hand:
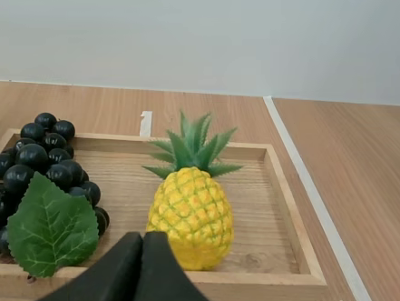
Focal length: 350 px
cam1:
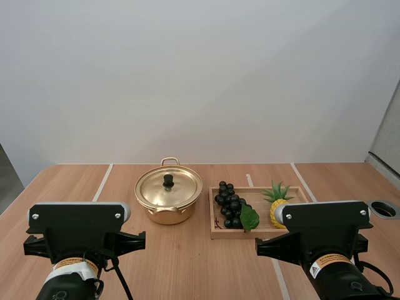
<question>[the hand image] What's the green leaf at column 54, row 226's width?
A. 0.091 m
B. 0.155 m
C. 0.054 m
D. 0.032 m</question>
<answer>C</answer>
